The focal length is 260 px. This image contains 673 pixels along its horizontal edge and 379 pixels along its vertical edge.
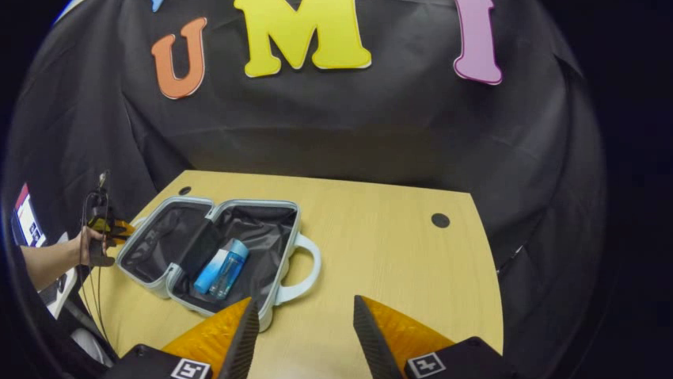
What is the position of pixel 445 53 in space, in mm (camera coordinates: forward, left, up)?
(550, -295, 405)

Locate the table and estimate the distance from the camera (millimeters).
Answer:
(397, 257), 545 millimeters

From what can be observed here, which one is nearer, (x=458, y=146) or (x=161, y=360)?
(x=161, y=360)

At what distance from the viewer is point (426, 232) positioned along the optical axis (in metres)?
0.608

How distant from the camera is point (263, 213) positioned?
1.939 feet

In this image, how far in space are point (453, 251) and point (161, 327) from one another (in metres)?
0.677

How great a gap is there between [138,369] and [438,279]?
0.540 metres

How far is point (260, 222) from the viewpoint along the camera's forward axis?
23.44 inches

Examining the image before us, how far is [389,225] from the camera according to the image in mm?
635

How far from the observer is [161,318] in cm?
39.5

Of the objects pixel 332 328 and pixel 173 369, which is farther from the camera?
pixel 332 328

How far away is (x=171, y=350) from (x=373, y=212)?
0.633 m

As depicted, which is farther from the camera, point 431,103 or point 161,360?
point 431,103

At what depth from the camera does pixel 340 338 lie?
15.15 inches

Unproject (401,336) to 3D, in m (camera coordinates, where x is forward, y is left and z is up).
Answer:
(0.096, -0.032, -0.072)

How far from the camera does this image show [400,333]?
0.099 m

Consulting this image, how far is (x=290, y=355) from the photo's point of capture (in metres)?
0.356

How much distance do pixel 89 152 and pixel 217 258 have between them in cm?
72.9
